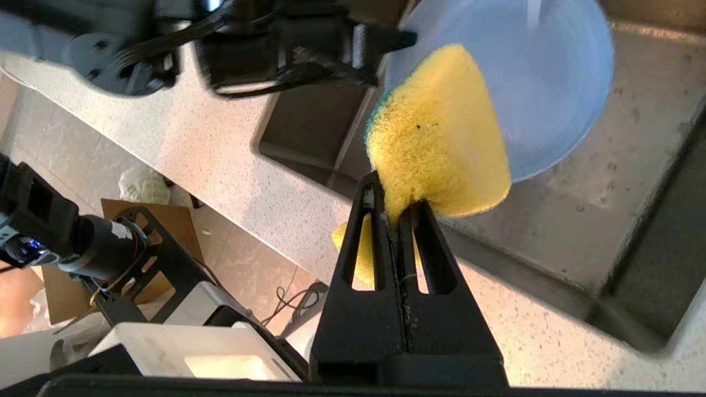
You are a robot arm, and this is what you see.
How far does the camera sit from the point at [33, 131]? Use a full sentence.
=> From the viewpoint of this photo, the point at [33, 131] is 250.9cm away.
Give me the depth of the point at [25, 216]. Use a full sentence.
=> The picture puts the point at [25, 216] at a depth of 40.6cm.
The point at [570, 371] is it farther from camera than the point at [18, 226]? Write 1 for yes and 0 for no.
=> 0
